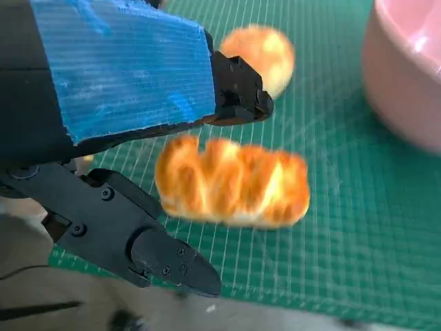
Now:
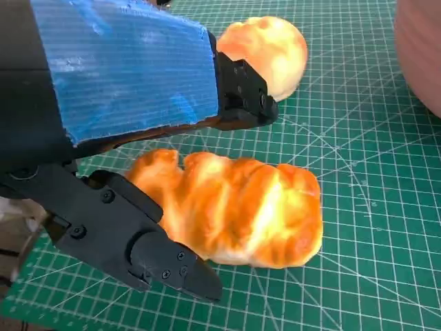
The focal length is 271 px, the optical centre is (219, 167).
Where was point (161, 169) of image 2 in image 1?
[188, 153]
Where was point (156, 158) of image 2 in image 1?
[183, 143]
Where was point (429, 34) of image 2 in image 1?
[384, 61]
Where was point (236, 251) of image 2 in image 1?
[250, 213]
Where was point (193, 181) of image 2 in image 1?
[217, 161]
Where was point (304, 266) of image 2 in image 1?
[292, 226]
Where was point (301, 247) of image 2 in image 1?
[296, 208]
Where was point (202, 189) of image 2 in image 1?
[224, 168]
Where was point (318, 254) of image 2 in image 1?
[303, 217]
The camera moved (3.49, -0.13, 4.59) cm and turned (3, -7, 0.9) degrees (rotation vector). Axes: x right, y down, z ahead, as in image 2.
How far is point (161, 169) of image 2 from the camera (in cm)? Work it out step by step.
Match in image 1: (188, 153)
Lens distortion: small
Without the rotation = (188, 153) rotated by (-3, 7, -0.9) degrees = (221, 167)
Shift in x = 221 - 161 = 60 px
Pixels from centre = 221 - 219 = 2 px
Depth = (focal length · move right - pixels from centre · move ahead) / shift = (271 · 3.49 - 2 · 4.59) / 60 = (945.79 - 9.18) / 60 = 936.61 / 60 = 15.6 cm
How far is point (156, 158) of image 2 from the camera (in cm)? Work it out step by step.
Match in image 1: (183, 143)
Lens distortion: small
Without the rotation = (183, 143) rotated by (-3, 7, -0.9) degrees = (216, 158)
Shift in x = 216 - 156 = 60 px
Pixels from centre = 216 - 219 = -3 px
Depth = (focal length · move right - pixels from centre · move ahead) / shift = (271 · 3.49 - (-3) · 4.59) / 60 = (945.79 - (-13.77)) / 60 = 959.56 / 60 = 16.0 cm
